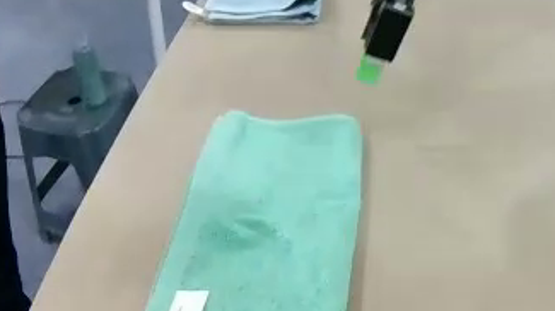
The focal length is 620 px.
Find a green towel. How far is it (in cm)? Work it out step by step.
Location: (263, 240)
Edges: (170, 239), (351, 269)
Span in the image = √((351 − 170)² + (269 − 239)²) = 183 px
True span ≈ 17.0 cm
Distance = focal length × true span ÷ span in the image = 620 × 17.0 ÷ 183 = 57.6 cm
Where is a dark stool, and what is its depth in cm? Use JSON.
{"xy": [65, 130], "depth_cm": 136.6}
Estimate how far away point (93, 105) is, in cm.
143.1
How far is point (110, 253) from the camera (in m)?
0.55
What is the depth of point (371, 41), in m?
0.53
